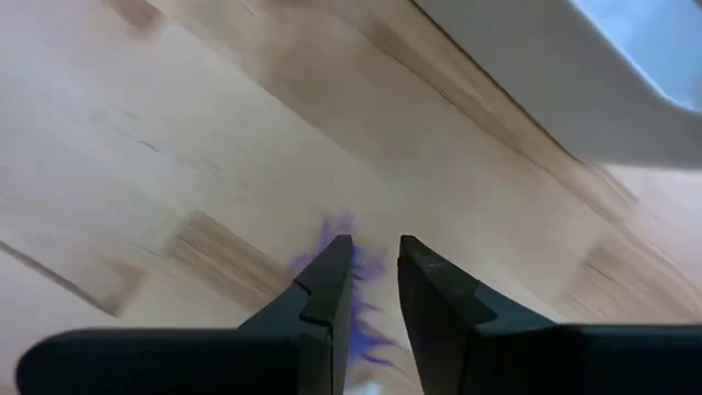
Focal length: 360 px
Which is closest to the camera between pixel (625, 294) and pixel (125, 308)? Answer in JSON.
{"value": "pixel (125, 308)"}
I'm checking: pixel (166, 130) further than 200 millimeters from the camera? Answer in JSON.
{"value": false}
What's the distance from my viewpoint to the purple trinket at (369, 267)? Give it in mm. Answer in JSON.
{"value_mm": 124}
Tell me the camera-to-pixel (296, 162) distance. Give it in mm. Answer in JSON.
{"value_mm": 119}
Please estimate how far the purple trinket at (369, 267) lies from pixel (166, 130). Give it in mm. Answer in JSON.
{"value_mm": 80}
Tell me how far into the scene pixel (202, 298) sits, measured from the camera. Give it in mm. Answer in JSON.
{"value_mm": 116}
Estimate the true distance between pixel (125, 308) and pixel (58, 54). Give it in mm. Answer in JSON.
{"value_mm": 81}
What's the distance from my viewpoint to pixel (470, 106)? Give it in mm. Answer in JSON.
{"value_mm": 128}
